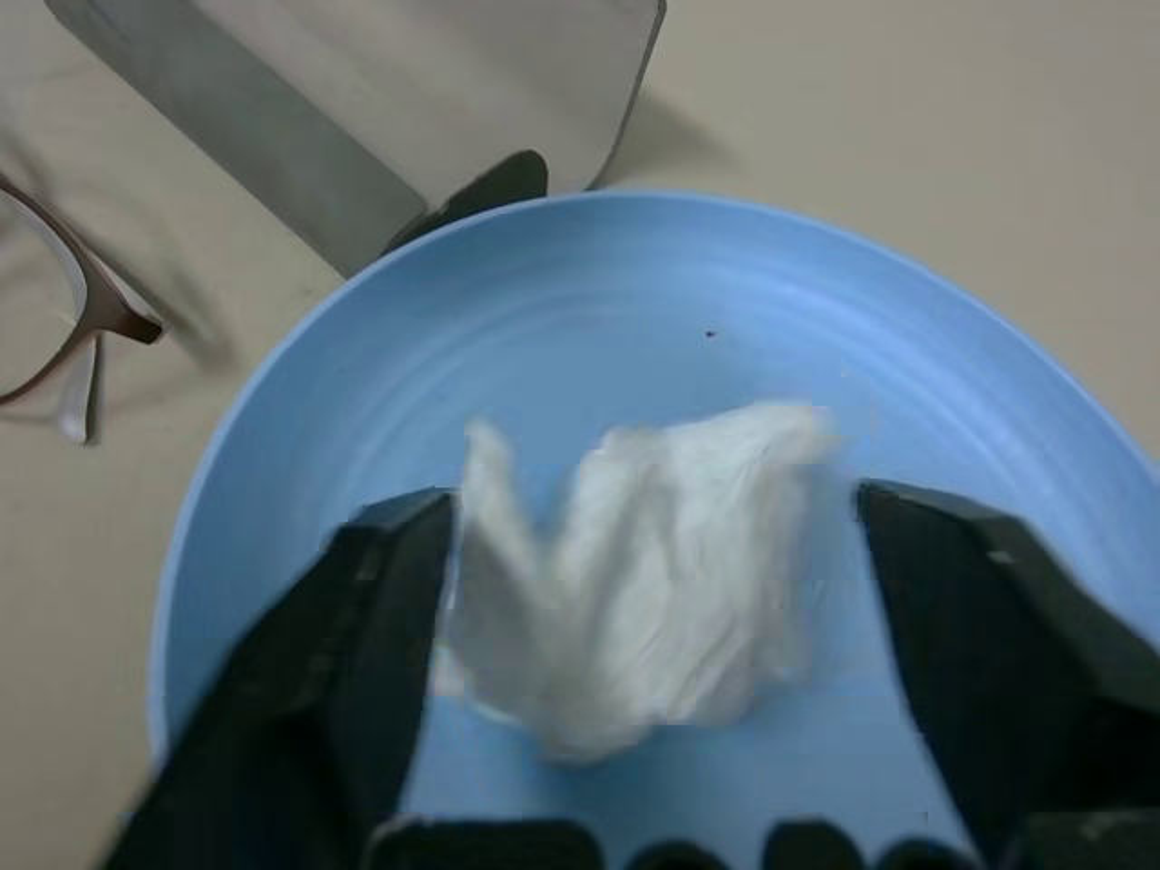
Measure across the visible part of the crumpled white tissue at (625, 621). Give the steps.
Actual size ≈ 5.1 cm
Edge pixels: (608, 753), (652, 428)
Size in pixels = sqrt((652 - 608)^2 + (753 - 428)^2) = 328 px
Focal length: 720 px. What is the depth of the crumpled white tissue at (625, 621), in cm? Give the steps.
Distance = focal length * actual size / size in pixels = 720 * 5.1 / 328 = 11.2 cm
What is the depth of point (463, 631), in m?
0.109
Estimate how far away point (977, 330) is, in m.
0.156
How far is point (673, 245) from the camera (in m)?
0.163
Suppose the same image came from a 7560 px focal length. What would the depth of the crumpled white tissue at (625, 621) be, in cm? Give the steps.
Distance = focal length * actual size / size in pixels = 7560 * 5.1 / 328 = 117.5 cm
